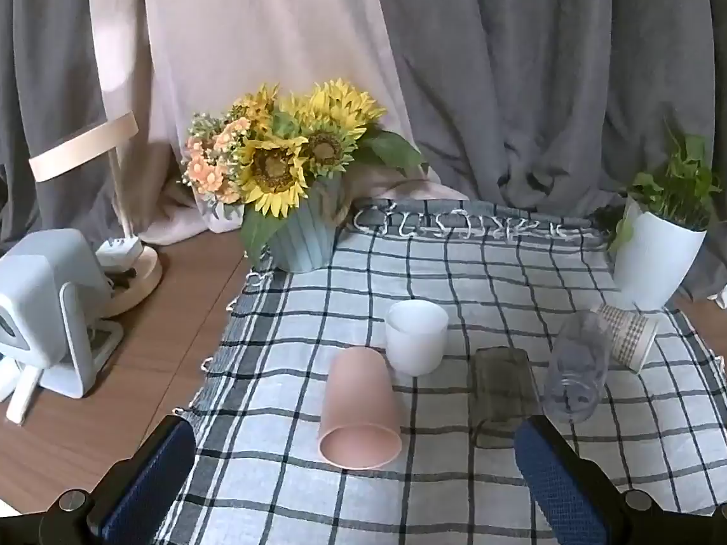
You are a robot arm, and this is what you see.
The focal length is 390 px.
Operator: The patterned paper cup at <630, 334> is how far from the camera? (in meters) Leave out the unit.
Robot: 0.379
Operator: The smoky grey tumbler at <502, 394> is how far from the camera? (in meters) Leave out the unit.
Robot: 0.393
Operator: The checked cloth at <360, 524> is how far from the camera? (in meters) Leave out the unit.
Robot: 0.301
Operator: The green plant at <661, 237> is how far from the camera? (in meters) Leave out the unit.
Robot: 0.404
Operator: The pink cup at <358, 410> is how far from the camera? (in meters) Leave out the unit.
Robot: 0.317
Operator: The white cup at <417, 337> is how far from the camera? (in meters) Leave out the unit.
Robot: 0.383
